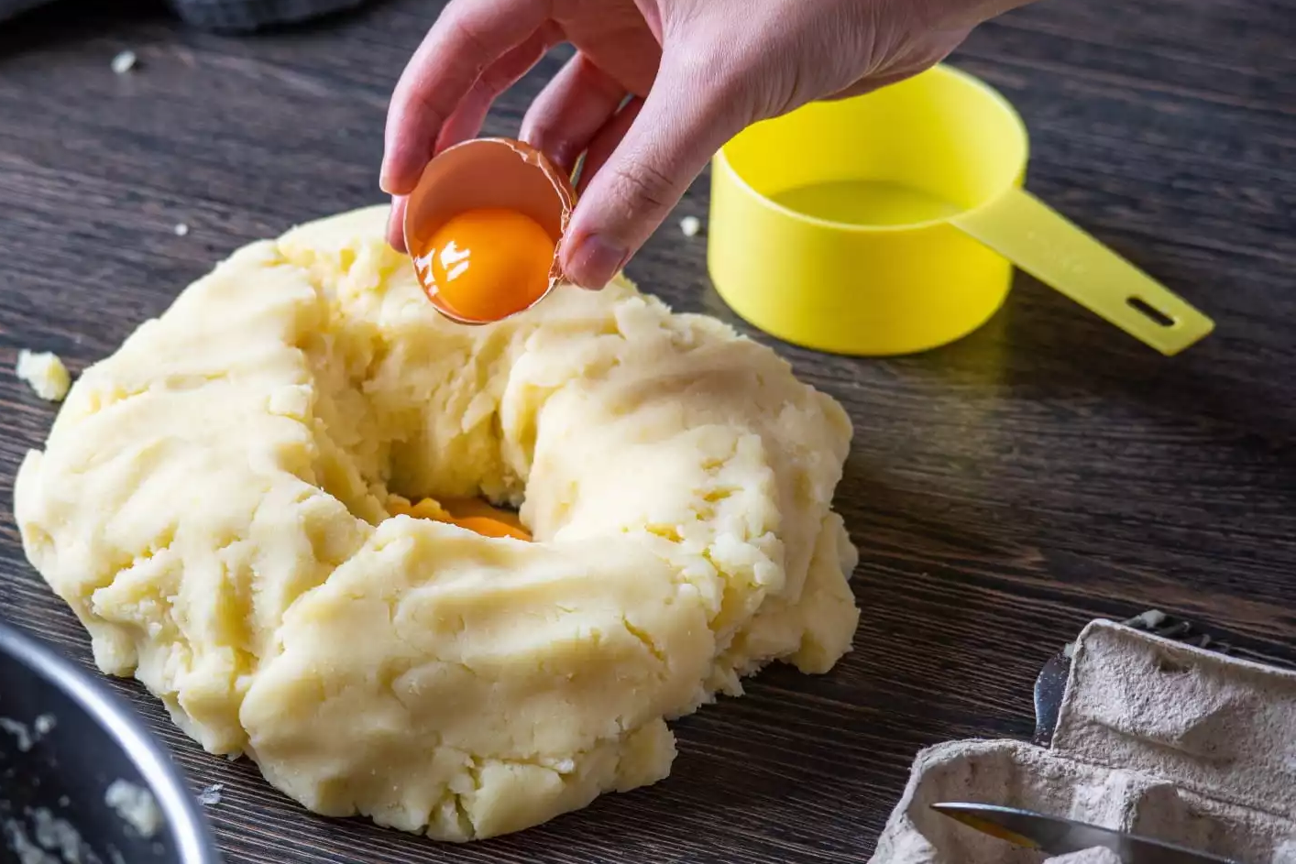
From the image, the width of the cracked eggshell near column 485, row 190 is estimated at 4 cm.
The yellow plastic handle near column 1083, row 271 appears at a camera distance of 73 cm.
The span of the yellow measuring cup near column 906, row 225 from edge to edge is 8 cm.
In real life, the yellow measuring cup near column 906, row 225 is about 15 cm long.
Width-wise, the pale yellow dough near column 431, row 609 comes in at 21 cm.
